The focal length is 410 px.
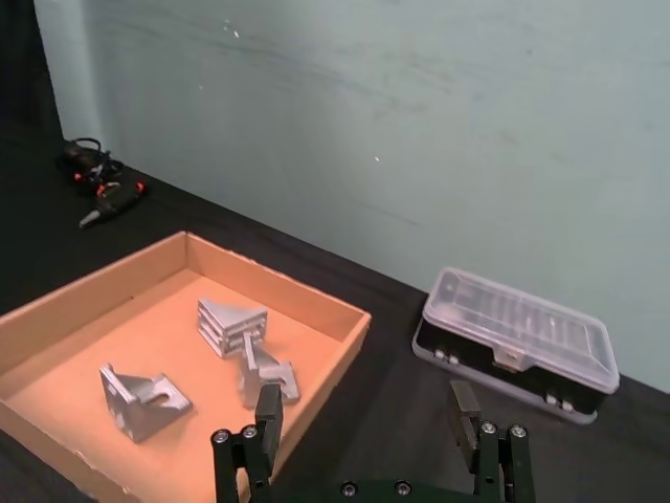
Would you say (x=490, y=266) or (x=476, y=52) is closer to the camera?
(x=476, y=52)

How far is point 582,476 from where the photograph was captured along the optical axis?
292mm

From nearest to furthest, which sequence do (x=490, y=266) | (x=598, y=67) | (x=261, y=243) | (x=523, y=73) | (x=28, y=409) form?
(x=28, y=409), (x=261, y=243), (x=598, y=67), (x=523, y=73), (x=490, y=266)

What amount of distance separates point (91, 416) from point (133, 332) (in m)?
0.08

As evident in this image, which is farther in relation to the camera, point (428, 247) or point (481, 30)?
point (428, 247)

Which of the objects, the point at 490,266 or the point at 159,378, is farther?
the point at 490,266

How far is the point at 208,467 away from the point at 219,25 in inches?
30.04

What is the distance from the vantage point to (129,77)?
3.010ft

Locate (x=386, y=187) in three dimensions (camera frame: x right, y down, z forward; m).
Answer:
(0.092, -0.115, 0.725)

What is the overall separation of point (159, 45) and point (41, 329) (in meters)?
0.75

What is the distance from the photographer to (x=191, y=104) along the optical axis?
862mm

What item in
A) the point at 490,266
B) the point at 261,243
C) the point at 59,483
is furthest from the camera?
the point at 490,266

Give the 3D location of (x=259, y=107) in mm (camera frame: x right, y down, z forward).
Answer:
(-143, -276, 784)

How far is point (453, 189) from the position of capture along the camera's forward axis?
67.0 centimetres

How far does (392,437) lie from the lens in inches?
11.48

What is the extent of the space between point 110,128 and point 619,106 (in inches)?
41.41

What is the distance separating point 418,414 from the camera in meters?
0.31

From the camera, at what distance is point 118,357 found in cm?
30.4

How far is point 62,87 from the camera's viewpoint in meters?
0.95

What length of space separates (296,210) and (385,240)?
0.20 meters

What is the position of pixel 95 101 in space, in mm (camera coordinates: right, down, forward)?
(-584, -371, 1001)

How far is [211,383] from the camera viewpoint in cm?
30.2

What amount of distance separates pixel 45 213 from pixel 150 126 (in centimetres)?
56.1
